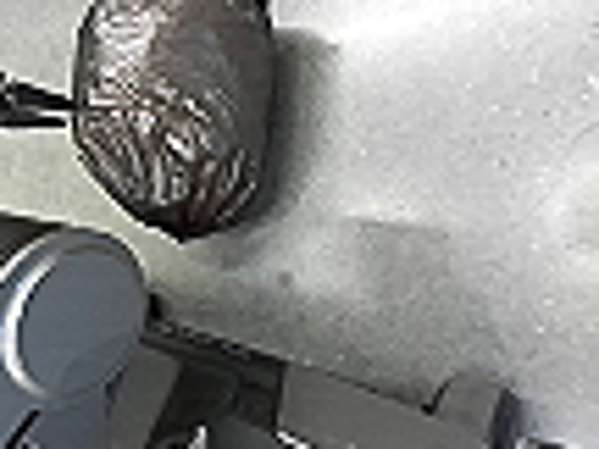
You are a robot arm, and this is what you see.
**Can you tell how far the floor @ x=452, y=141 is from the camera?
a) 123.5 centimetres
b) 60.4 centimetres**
b

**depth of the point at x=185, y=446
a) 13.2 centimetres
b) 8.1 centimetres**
a

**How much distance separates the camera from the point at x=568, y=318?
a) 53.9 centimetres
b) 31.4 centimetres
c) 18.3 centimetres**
a

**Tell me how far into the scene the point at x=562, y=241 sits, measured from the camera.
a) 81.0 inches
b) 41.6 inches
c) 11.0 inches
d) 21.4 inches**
d

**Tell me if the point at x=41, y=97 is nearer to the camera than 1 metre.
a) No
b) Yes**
b

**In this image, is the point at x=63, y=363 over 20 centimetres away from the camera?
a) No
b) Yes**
b

